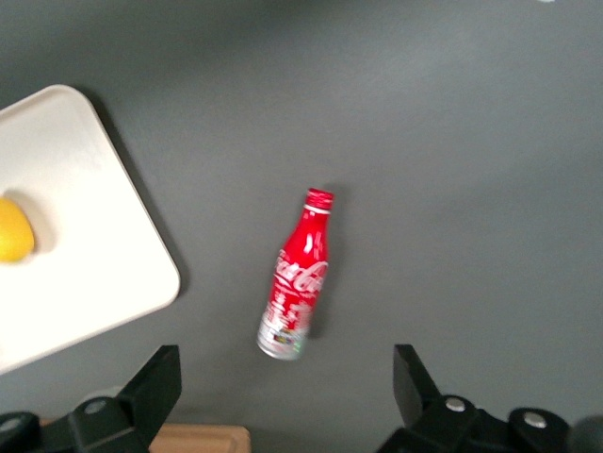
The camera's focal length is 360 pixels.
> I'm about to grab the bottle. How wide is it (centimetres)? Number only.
5.2
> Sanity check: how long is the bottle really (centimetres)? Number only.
18.5
